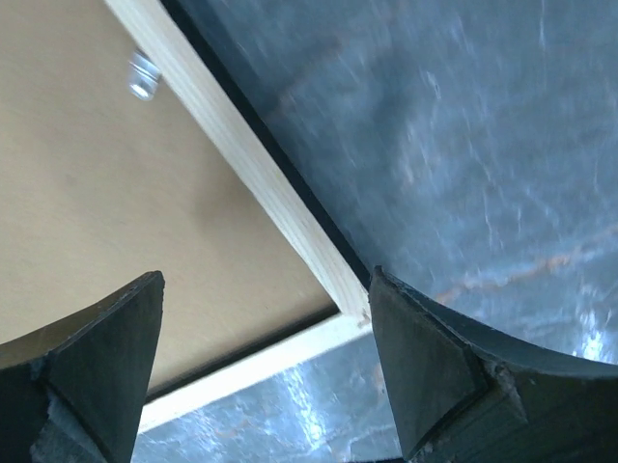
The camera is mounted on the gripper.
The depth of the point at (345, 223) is 182 millimeters.
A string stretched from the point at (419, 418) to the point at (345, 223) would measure 93 millimeters.
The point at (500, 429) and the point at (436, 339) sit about 25 millimeters from each other.
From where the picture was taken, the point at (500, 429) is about 68 millimeters away.
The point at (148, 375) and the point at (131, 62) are 114 millimeters apart.
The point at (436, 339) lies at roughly 92 millimeters from the camera.
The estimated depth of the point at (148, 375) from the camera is 126 millimeters.
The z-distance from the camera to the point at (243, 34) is 148 millimeters.
